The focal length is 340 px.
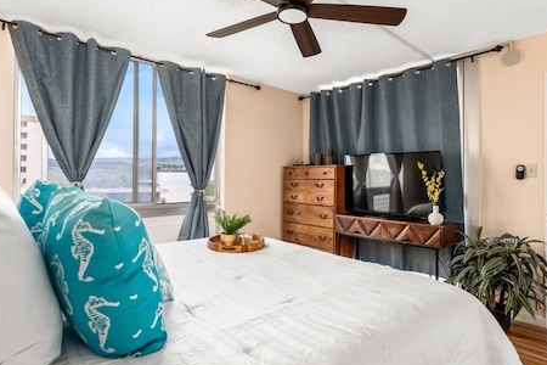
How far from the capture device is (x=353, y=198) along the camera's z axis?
13.5 ft

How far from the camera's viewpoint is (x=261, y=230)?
4.50 m

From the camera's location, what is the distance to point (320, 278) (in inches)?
63.1

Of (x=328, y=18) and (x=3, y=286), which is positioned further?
(x=328, y=18)

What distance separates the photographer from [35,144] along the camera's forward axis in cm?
309

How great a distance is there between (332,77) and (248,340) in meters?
3.69

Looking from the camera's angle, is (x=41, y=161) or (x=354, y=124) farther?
(x=354, y=124)

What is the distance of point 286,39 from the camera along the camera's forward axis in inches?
119

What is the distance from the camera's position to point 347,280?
61.2 inches

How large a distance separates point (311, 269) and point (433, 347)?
708mm

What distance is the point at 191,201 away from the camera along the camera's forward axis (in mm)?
3890

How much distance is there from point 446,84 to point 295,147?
2190mm

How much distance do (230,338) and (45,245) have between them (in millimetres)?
588

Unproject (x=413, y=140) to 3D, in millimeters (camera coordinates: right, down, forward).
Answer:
(1582, -474, 3668)

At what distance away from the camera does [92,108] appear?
3.18 m

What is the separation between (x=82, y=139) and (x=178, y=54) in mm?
1250

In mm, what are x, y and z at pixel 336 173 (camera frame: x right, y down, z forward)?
(775, -116, 4060)

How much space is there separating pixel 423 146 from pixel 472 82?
2.58ft

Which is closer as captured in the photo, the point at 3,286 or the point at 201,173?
the point at 3,286

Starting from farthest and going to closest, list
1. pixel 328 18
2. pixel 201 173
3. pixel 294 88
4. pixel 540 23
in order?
pixel 294 88 > pixel 201 173 > pixel 540 23 > pixel 328 18

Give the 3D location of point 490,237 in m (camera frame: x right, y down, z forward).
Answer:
(2.08, 0.53, 3.10)

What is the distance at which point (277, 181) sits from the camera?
4712mm

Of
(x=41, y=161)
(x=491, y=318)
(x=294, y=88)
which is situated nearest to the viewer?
(x=491, y=318)
